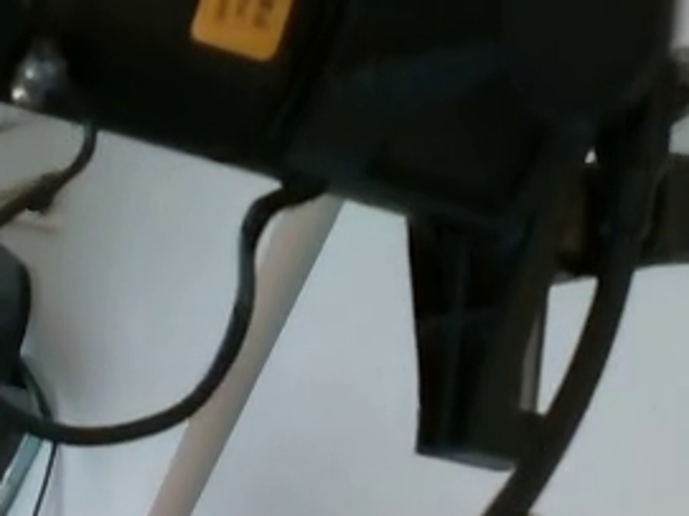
Measured in 3D, the distance from point (x=235, y=64) to point (x=525, y=135) is 0.05 m.
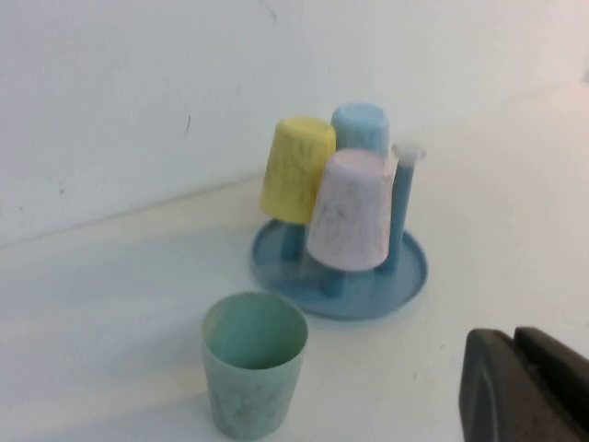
Measured in 3D, the distance from point (x=571, y=101) to the stand at pixel (x=410, y=276) is 0.54 m.
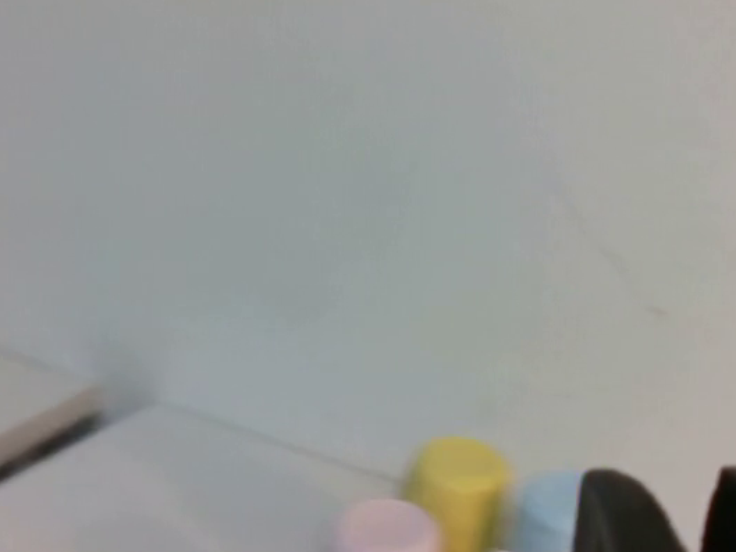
Measured in 3D, the distance from point (x=2, y=66) to point (x=669, y=466) is 0.69 m.
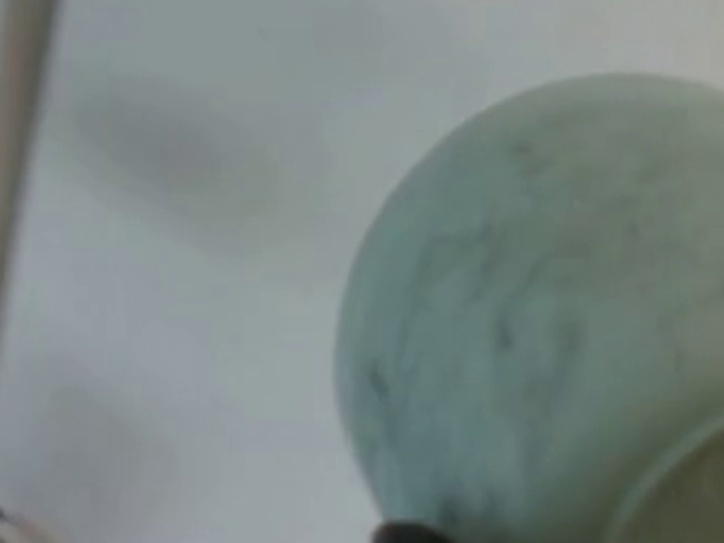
Measured in 3D, the distance from point (x=162, y=239) to point (x=243, y=189) is 0.06 m.
